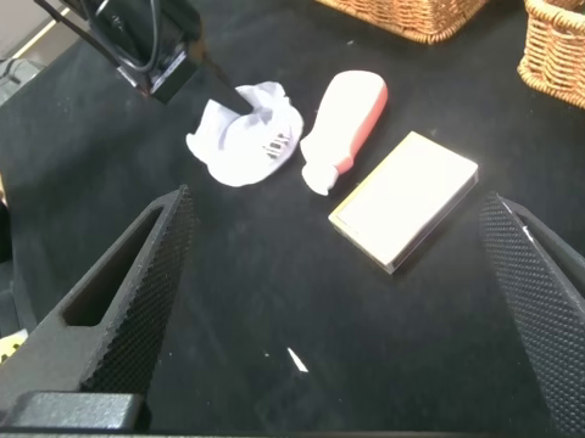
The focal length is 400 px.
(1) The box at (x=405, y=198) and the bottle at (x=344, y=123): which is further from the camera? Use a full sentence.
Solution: When the box at (x=405, y=198) and the bottle at (x=344, y=123) are compared by camera distance, the farther is the bottle.
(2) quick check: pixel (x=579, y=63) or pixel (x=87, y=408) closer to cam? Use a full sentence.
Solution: Of pixel (x=579, y=63) and pixel (x=87, y=408), the camera is closer to pixel (x=87, y=408).
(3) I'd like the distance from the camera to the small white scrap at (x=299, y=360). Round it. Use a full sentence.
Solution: The small white scrap at (x=299, y=360) appears at a camera distance of 11 inches.
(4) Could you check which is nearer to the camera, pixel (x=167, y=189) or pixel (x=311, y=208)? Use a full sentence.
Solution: From the camera's viewpoint, the closer of pixel (x=167, y=189) and pixel (x=311, y=208) is pixel (x=311, y=208).
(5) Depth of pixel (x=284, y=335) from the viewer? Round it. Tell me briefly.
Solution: The depth of pixel (x=284, y=335) is 11 inches.
